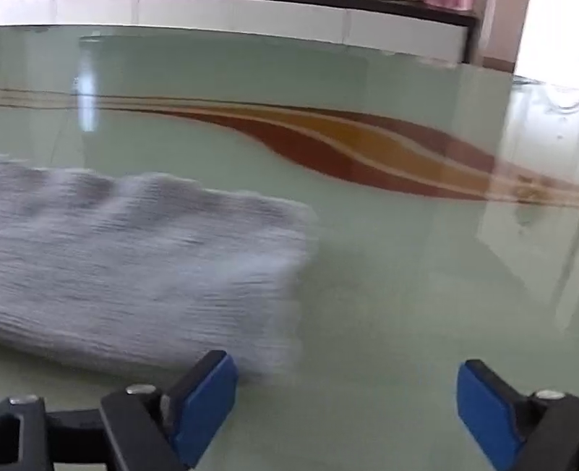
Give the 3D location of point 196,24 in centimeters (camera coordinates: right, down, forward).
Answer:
(-32.4, -70.9, 170.5)

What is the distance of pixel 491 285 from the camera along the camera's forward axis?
224 millimetres

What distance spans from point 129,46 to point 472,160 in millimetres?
419

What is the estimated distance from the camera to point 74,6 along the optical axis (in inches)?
69.39

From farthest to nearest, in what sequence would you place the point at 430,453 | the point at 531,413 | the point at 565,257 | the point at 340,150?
the point at 340,150 > the point at 565,257 > the point at 430,453 > the point at 531,413

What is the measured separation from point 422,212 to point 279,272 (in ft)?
0.397

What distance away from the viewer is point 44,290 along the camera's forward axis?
6.29 inches

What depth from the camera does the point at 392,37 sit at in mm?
1587

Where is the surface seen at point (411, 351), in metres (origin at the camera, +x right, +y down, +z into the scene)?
(0.043, 0.042, 0.186)

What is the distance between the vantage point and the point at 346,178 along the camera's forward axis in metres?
0.305

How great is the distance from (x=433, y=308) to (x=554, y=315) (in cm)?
5.5

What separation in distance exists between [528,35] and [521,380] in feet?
9.441

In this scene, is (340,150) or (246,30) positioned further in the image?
(246,30)

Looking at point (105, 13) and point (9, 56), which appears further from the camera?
point (105, 13)

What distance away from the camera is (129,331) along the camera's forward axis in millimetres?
148

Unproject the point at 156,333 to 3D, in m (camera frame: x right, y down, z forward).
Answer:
(-0.038, 0.027, 0.149)

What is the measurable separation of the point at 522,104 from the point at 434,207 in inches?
11.43

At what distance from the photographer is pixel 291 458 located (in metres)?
0.144

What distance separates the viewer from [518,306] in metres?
0.212

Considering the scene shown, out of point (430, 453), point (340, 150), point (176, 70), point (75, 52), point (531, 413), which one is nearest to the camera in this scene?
point (531, 413)

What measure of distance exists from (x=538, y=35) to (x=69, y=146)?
2.755m

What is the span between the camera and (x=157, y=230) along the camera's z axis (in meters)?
0.190

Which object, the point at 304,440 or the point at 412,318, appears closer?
the point at 304,440
